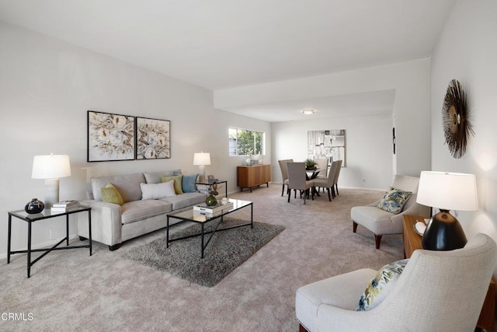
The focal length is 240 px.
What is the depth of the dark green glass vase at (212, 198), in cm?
324.6
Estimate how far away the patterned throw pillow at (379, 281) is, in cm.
105.7
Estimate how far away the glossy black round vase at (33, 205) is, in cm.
254.1
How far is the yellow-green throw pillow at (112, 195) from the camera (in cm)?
318.7
